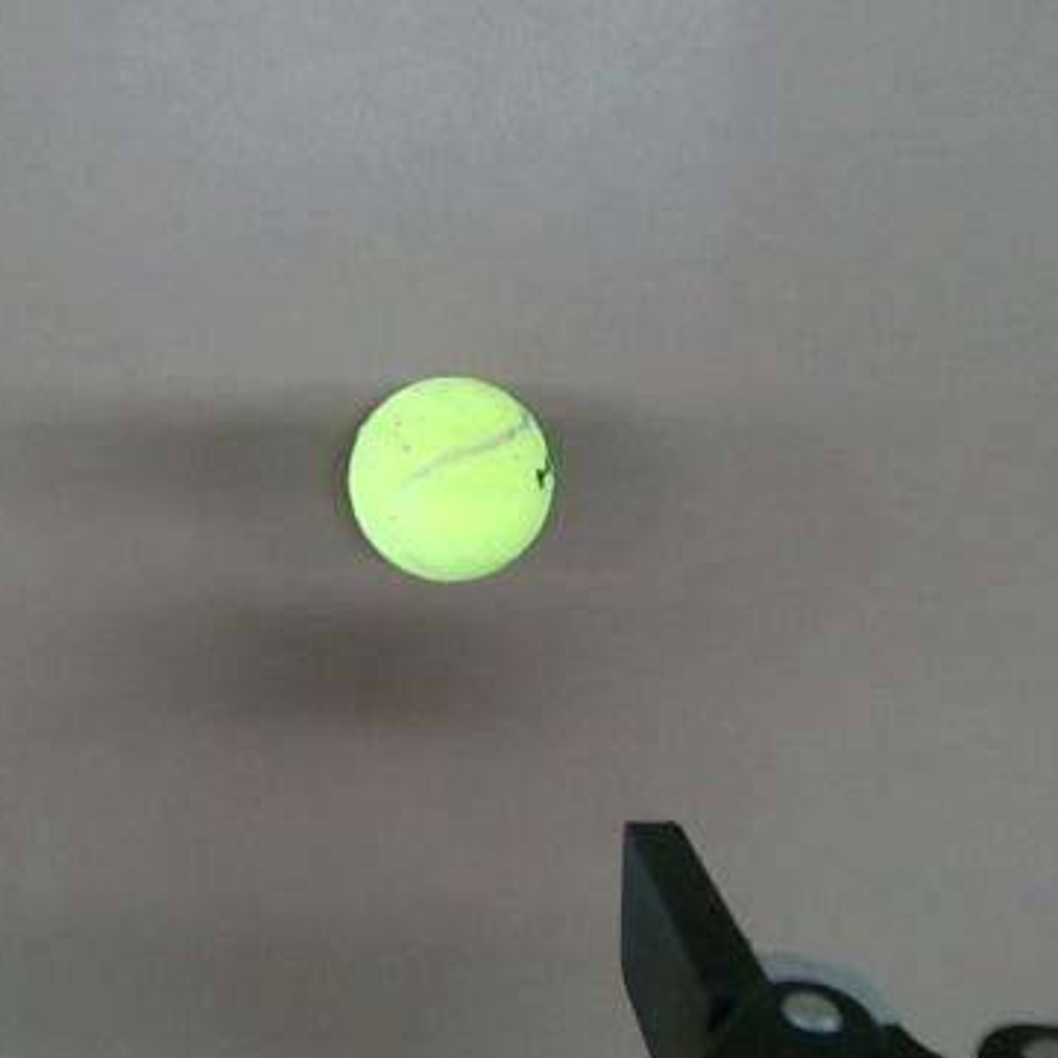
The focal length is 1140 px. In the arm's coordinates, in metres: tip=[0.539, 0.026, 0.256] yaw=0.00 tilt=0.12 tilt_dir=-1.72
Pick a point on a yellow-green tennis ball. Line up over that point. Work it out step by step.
Yellow-green tennis ball: pixel (449, 470)
Where the gripper would land: (342, 474)
Offset right in the image ≈ 0.033 m
Offset up in the image ≈ 0.008 m
Image right, in the arm's axes = (cos(yaw), sin(yaw)) = (cos(0.00), sin(0.00)) = (1.000, 0.000)
Image up, in the arm's axes = (-sin(yaw), cos(yaw)) = (0.000, 1.000)
Move = offset right * image right + offset up * image up = 0.033 * (1.000, 0.000) + 0.008 * (0.000, 1.000) = (0.033, 0.008) m
Target = tip + move = (0.539, 0.026) + (0.033, 0.008) = (0.572, 0.034) m
Distance to move = sqrt(0.033^2 + 0.008^2) = 0.034 m
Lined up before the move (within 0.02 m)? 0.034 >= 0.02, so no
